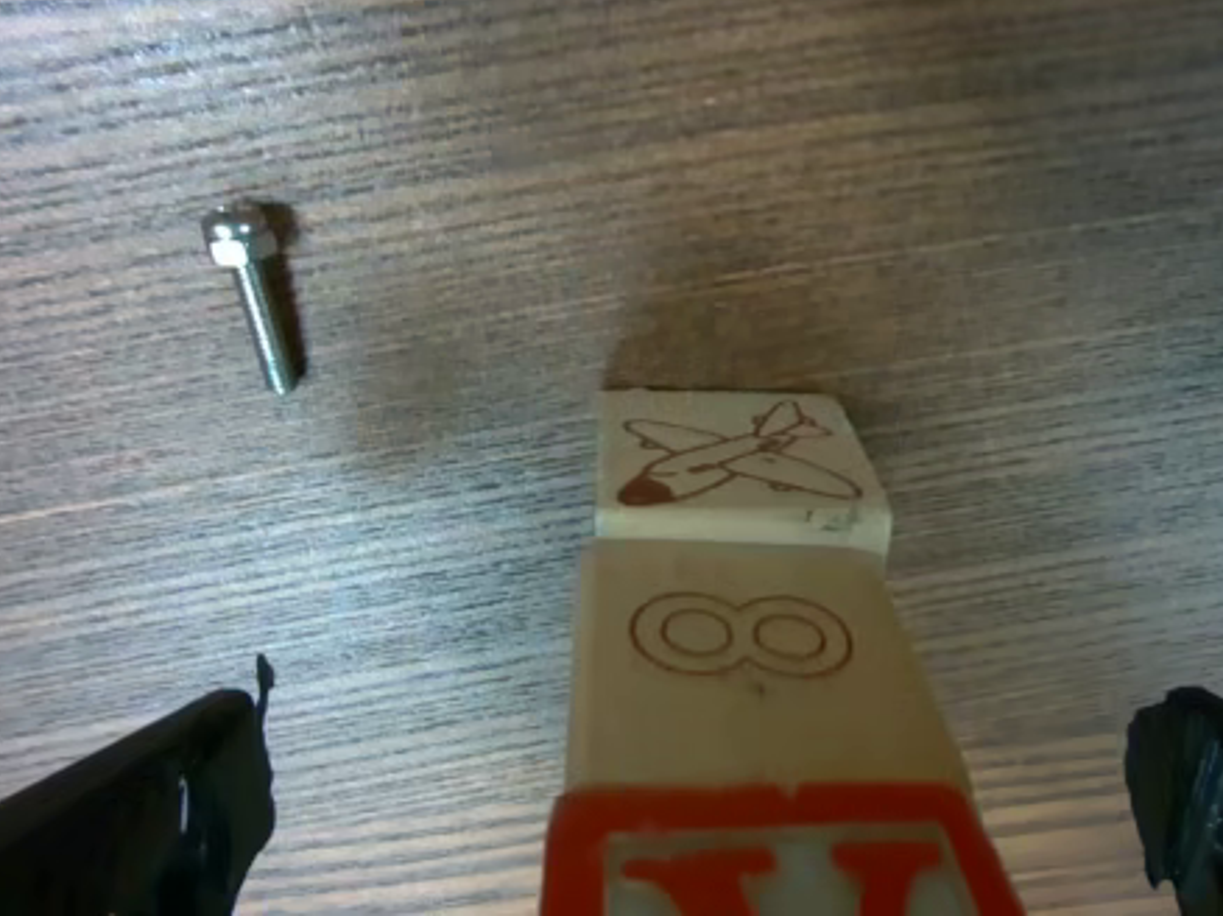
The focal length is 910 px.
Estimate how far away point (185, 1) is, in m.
0.093
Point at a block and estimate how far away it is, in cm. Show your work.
Pixel: (730, 467)
Endpoints: (601, 459), (874, 476)
Apparent size = √((874 − 601)² + (476 − 459)²) = 274 px
Actual size ≈ 3.0 cm
Distance = focal length × actual size / apparent size = 910 × 3.0 / 274 = 10.0 cm
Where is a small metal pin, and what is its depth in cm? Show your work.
Pixel: (241, 235)
Endpoints: (226, 208), (292, 357)
Apparent size = √((292 − 226)² + (357 − 208)²) = 163 px
Actual size ≈ 1.9 cm
Distance = focal length × actual size / apparent size = 910 × 1.9 / 163 = 10.6 cm
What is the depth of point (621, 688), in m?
0.072
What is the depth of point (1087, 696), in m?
0.147
